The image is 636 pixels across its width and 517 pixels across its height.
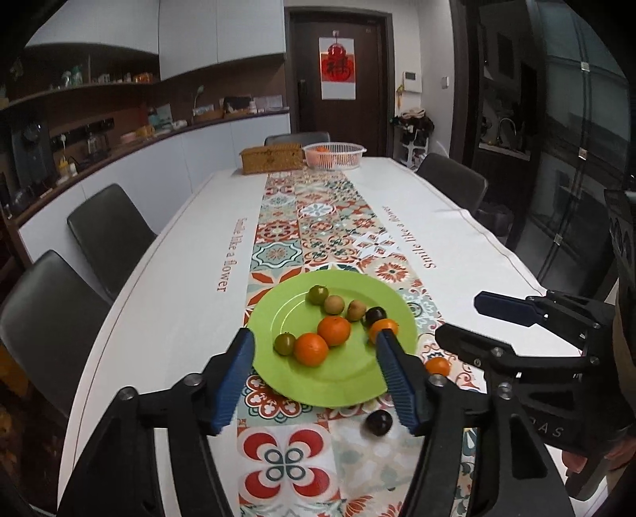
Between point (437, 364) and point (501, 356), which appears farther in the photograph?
point (437, 364)

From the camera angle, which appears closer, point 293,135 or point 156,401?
point 156,401

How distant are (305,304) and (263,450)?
0.702 ft

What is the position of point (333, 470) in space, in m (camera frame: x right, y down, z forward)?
(0.018, 0.198, 0.181)

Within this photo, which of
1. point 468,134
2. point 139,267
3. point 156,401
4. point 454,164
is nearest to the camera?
point 156,401

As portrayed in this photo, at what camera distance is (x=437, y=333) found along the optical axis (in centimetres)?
14.1

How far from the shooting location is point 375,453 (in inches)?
7.57

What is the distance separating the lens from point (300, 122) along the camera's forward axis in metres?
2.019

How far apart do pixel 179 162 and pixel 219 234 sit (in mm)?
1495

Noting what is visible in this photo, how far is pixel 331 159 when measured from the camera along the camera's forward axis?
3.039 feet

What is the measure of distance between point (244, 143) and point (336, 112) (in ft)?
3.216

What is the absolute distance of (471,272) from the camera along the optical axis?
1.328 feet

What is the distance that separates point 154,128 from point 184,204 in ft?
5.481

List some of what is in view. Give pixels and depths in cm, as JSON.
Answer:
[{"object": "round lime-green plate", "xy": [349, 382], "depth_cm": 24.9}]

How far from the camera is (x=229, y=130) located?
1.611 meters

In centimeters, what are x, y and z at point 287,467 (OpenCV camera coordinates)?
(-2.7, 19.7, 18.5)

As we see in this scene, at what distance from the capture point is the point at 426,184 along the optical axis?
79.1 centimetres

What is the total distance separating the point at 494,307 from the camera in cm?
14.3
